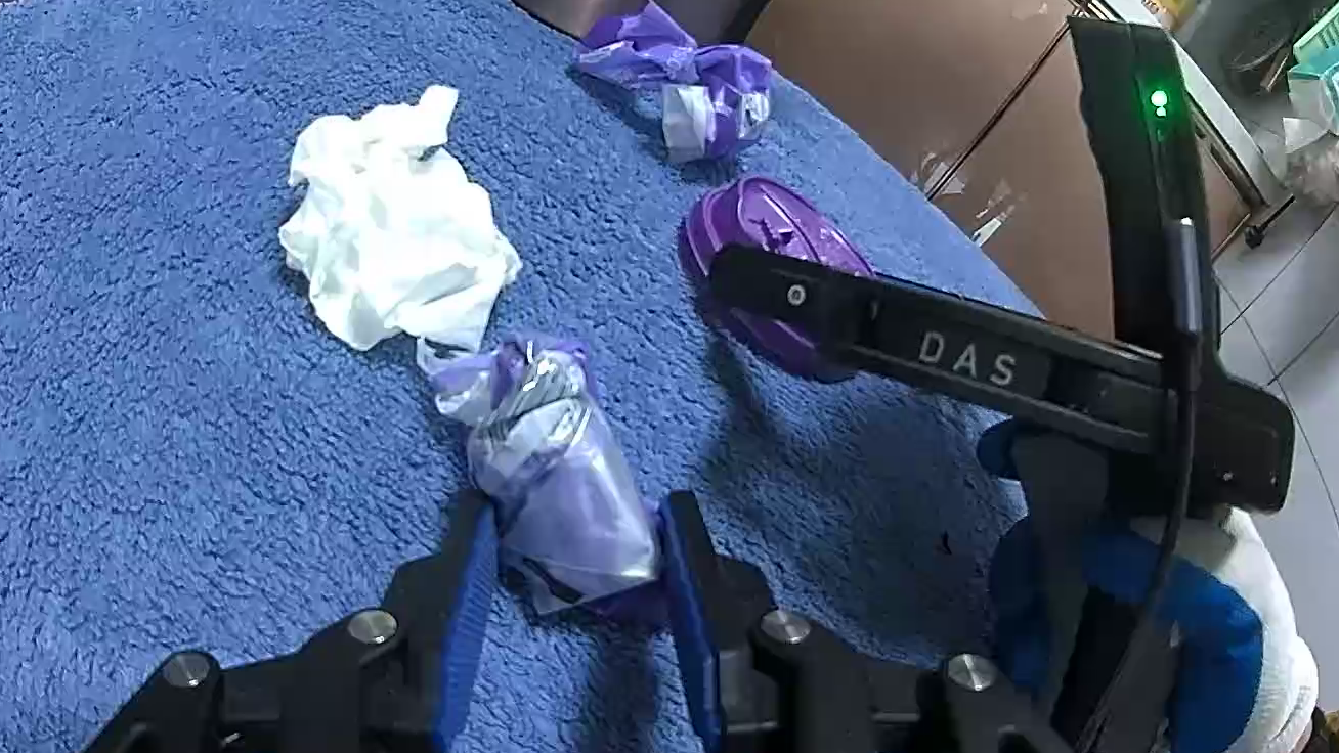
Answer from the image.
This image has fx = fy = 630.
From the viewpoint of this photo, the crumpled purple wrapper is one hundred ten millimetres away.
The width of the crumpled purple wrapper is twenty-six millimetres.
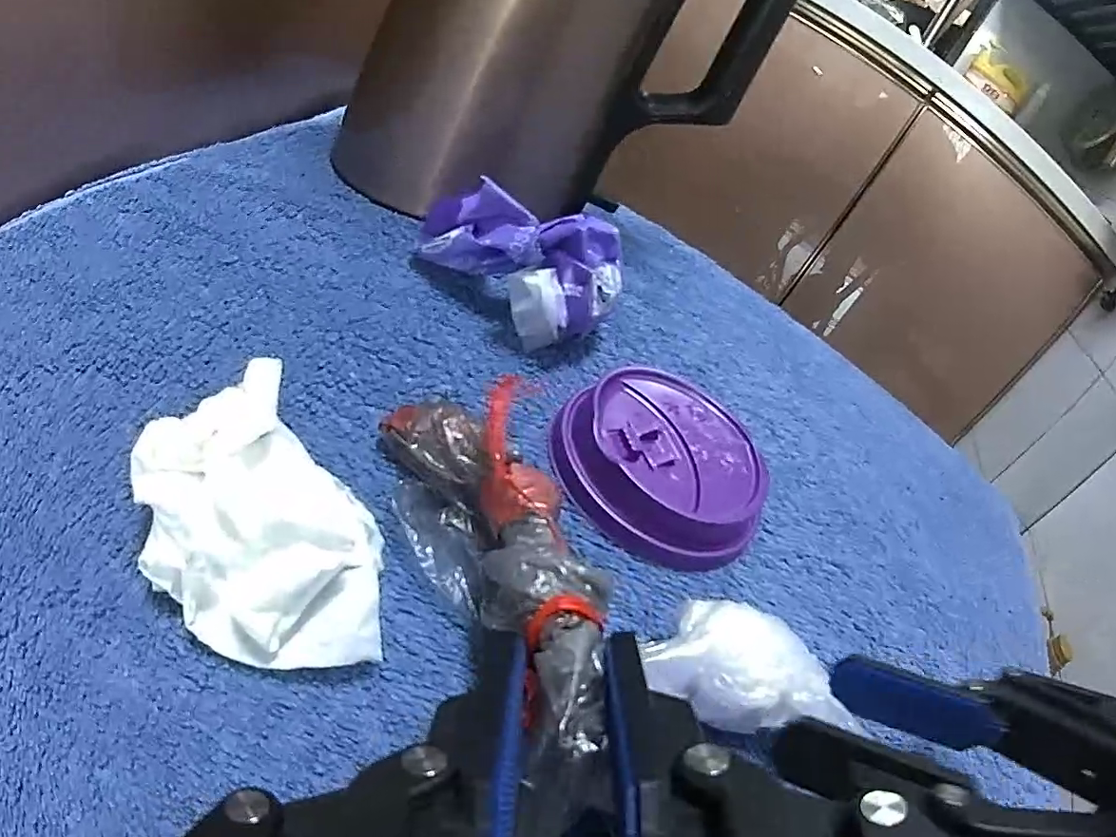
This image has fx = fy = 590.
From the viewpoint of this photo, the purple cup lid is one hundred ninety millimetres away.
The width of the purple cup lid is seventy-nine millimetres.
